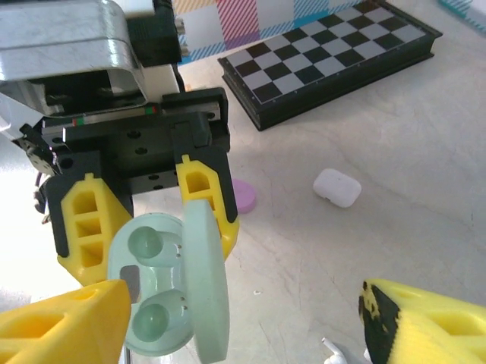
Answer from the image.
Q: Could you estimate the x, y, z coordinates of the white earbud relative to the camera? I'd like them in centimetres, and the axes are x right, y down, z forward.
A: (10.0, 17.8, 31.1)
